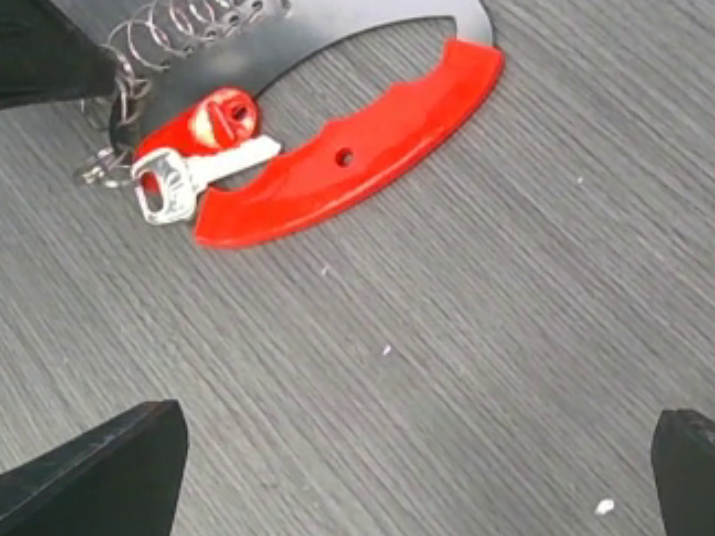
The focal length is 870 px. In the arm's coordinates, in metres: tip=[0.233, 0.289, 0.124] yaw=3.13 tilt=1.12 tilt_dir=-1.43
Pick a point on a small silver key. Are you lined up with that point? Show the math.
Small silver key: at (184, 179)
Spot straight below the gripper: (530, 466)
Offset right in the image ≈ -0.115 m
Offset up in the image ≈ 0.098 m
Image right, in the arm's axes = (cos(yaw), sin(yaw)) = (cos(3.13), sin(3.13)) = (-1.000, 0.012)
Image up, in the arm's axes = (-sin(yaw), cos(yaw)) = (-0.012, -1.000)
Move = offset right × image right + offset up × image up = -0.115 × (-1.000, 0.012) + 0.098 × (-0.012, -1.000) = (0.114, -0.099) m
New position = tip + move = (0.233, 0.289) + (0.114, -0.099) = (0.347, 0.190) m
Length of the move = √(0.114² + (-0.099)²) = 0.151 m
Lined up (within 0.02 m)? 0.151 ≥ 0.02, so no
